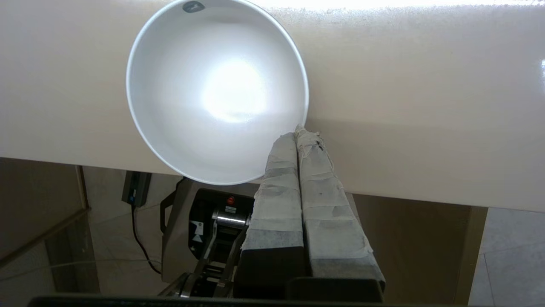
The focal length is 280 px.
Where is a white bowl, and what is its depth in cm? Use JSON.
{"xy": [218, 83], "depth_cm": 21.7}
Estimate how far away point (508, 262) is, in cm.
125.5
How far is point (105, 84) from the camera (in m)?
0.239
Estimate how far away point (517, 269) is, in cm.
125.9
